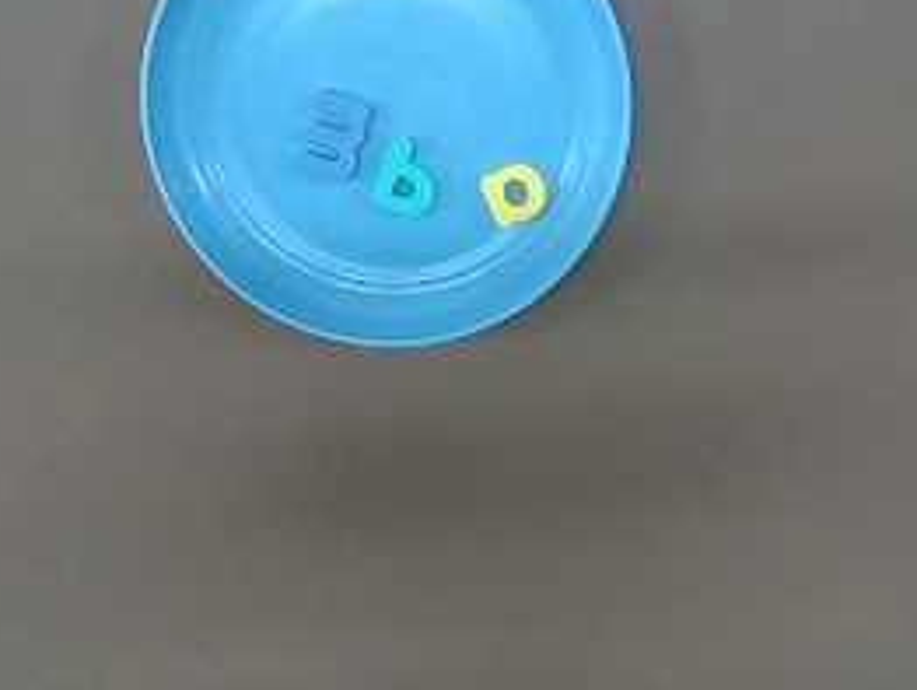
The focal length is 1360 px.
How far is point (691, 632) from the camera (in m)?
0.627
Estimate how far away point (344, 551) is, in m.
0.618
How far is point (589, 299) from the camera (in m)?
0.590
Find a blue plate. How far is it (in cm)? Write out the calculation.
Pixel: (383, 89)
Endpoints: (145, 101), (631, 101)
Apparent size = 631 - 145 = 486 px
True size ≈ 19.6 cm
Distance = focal length * true size / apparent size = 1360 * 19.6 / 486 = 54.8 cm
